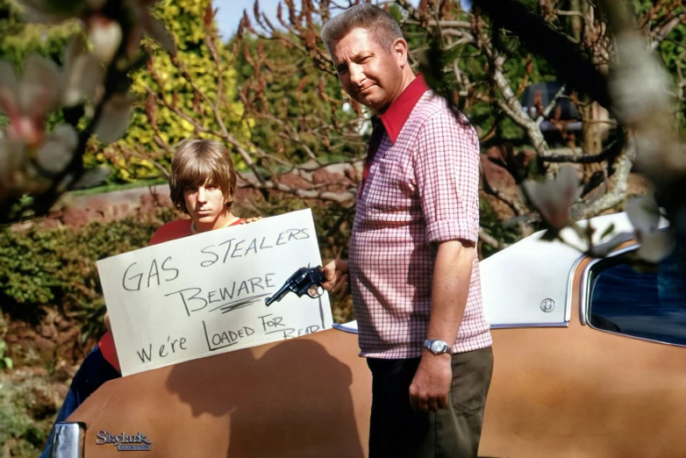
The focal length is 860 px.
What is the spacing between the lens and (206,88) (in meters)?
7.85

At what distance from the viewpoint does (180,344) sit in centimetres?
296

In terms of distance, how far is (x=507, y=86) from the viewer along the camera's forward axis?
15.6ft

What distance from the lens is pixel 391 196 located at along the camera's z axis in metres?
2.15

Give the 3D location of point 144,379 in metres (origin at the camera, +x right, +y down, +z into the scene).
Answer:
(-0.66, 0.50, 2.86)

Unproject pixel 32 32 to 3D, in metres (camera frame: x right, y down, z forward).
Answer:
(-0.46, -0.29, 1.28)

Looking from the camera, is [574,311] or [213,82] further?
[213,82]

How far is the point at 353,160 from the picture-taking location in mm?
5461

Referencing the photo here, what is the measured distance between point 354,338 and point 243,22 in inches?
112

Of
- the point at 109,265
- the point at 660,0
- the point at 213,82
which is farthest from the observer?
the point at 213,82

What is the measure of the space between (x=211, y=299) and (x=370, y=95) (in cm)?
115

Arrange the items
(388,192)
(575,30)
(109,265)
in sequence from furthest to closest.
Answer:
1. (575,30)
2. (109,265)
3. (388,192)

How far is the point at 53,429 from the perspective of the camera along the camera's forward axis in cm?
281

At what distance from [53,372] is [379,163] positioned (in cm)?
419

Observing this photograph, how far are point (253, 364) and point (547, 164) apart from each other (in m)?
1.52

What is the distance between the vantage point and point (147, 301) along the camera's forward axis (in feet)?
9.97

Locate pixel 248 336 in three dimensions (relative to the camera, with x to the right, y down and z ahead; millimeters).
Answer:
(-324, 370, 2961)

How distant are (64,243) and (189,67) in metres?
2.33

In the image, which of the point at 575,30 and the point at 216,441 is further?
the point at 575,30

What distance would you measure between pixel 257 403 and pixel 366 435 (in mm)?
352

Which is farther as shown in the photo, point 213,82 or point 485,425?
point 213,82

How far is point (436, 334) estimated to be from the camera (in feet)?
6.70

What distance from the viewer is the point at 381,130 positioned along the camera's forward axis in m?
2.31
